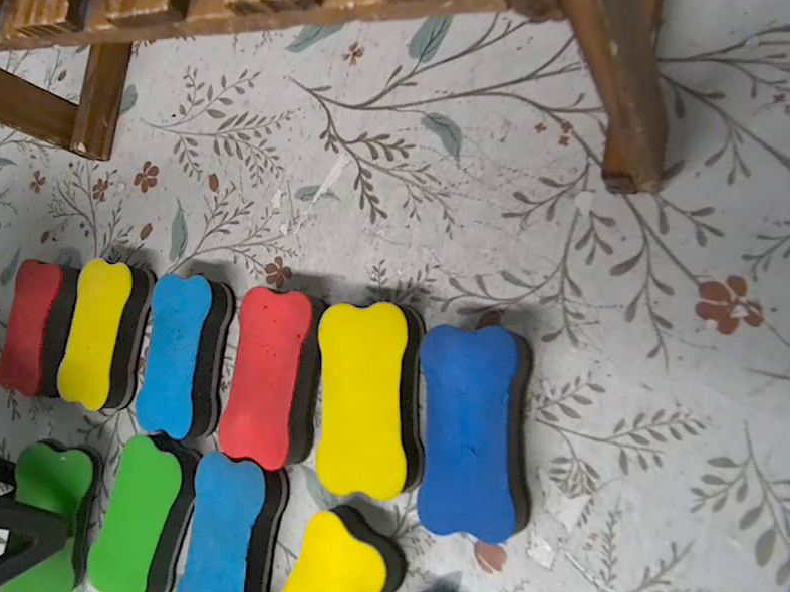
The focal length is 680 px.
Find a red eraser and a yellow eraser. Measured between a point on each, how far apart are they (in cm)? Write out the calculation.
Red eraser: pixel (270, 398), depth: about 29.0 cm
Yellow eraser: pixel (370, 340), depth: about 27.2 cm
Difference in the image plane: about 4.8 cm
Depth difference = 29.0 - 27.2 = 1.8 cm
Straight-line distance = sqrt(difference in the image plane^2 + depth difference^2) = sqrt(4.8^2 + 1.8^2) = 5.1 cm
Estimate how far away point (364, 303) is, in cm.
29.8
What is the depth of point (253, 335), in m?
0.299
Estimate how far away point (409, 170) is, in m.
0.297
